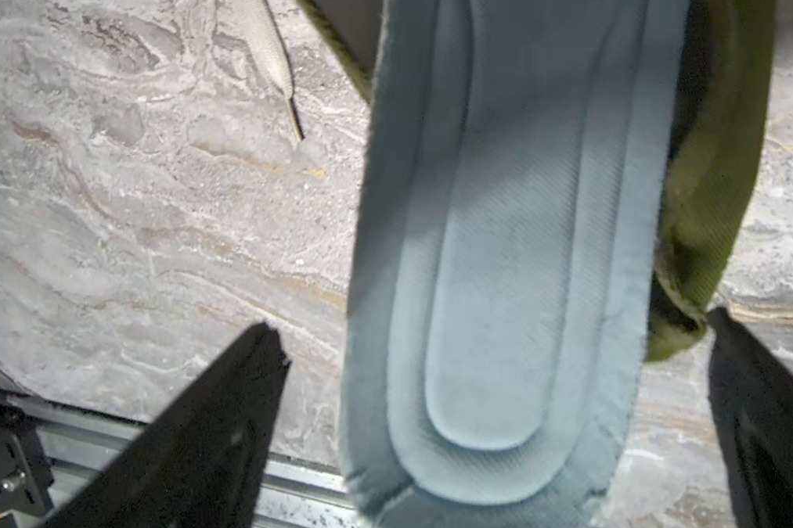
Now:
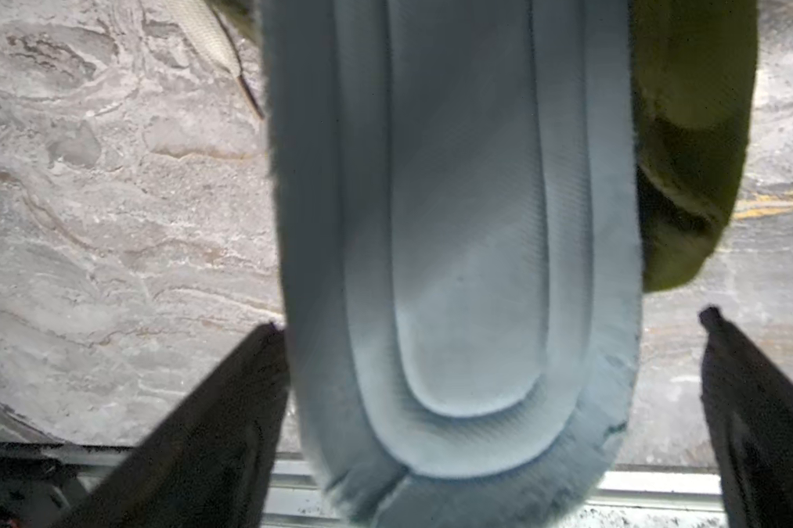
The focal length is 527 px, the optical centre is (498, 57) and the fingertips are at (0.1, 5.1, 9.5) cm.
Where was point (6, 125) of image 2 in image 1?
[60, 91]
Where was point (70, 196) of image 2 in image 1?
[102, 167]
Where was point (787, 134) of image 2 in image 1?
[765, 255]
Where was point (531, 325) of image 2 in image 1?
[539, 381]
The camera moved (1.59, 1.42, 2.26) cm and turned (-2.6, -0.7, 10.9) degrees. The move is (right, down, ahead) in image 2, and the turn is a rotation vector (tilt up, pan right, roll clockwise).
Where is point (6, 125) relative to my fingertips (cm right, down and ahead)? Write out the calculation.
Match in image 1: (60, 91)
Lens distortion: small
Without the rotation = (60, 91) rotated by (2.6, 0.7, -10.9) degrees = (85, 147)
Shift in x = 85 - 6 = 79 px
Pixels from centre = 85 - 498 = -413 px
Depth = (focal length * move right - pixels from centre * move ahead) / shift = (527 * 1.59 - (-413) * 2.26) / 79 = (837.93 - (-933.38)) / 79 = 1771.31 / 79 = 22.4 cm
Right of the camera ≈ -20.9 cm
Down from the camera ≈ 2.7 cm
From the fingertips = (right, down, depth) - fingertips = (-20.9, 2.7, 22.4) - (0.1, 5.1, 9.5) = (-21.0, -2.4, 12.9) cm
If I closed now, would that point be between the fingertips? no
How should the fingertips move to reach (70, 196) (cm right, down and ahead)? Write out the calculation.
Match in image 1: (102, 167)
Lens distortion: small
Without the rotation = (102, 167) rotated by (2.6, 0.7, -10.9) degrees = (141, 212)
Shift in x = 141 - 70 = 71 px
Pixels from centre = 141 - 498 = -357 px
Depth = (focal length * move right - pixels from centre * move ahead) / shift = (527 * 1.59 - (-357) * 2.26) / 71 = (837.93 - (-806.82)) / 71 = 1644.75 / 71 = 23.2 cm
Right of the camera ≈ -18.9 cm
Down from the camera ≈ 5.7 cm
From the fingertips = (right, down, depth) - fingertips = (-18.9, 5.7, 23.2) - (0.1, 5.1, 9.5) = (-19.0, 0.6, 13.7) cm
If I closed now, would that point be between the fingertips? no
